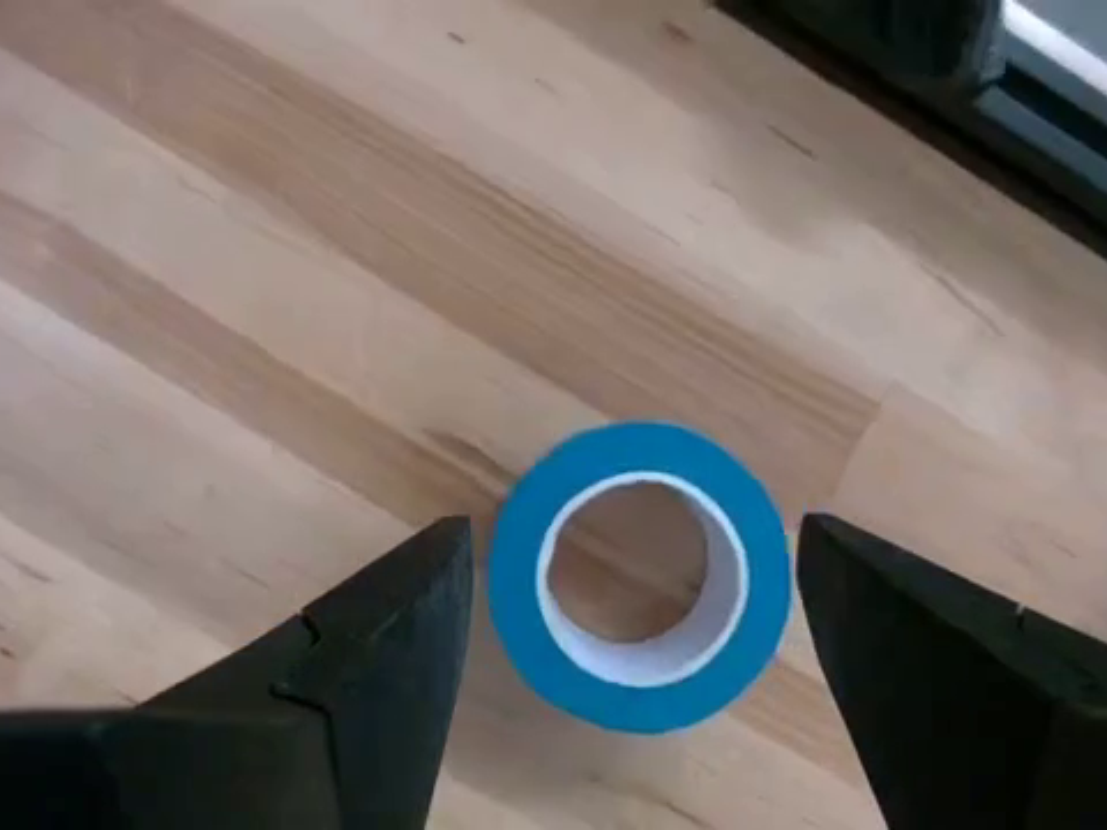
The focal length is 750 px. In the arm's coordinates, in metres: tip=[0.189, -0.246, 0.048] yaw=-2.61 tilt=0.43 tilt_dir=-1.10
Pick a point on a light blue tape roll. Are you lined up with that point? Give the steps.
Light blue tape roll: at (637, 575)
Spot straight below the gripper: (615, 515)
Error right in the image: about 0.005 m
Error up in the image: about -0.013 m
Image right, in the arm's axes = (cos(yaw), sin(yaw)) = (cos(-2.61), sin(-2.61)) = (-0.862, -0.507)
Image up, in the arm's axes = (-sin(yaw), cos(yaw)) = (0.507, -0.862)
Move = error right * image right + error up * image up = 0.005 * (-0.862, -0.507) + (-0.013) * (0.507, -0.862) = (-0.011, 0.009) m
Goal = tip + move = (0.189, -0.246) + (-0.011, 0.009) = (0.178, -0.237) m
Distance to move = sqrt((-0.011)^2 + 0.009^2) = 0.014 m
Lined up (within 0.02 m)? 0.014 < 0.02, so yes
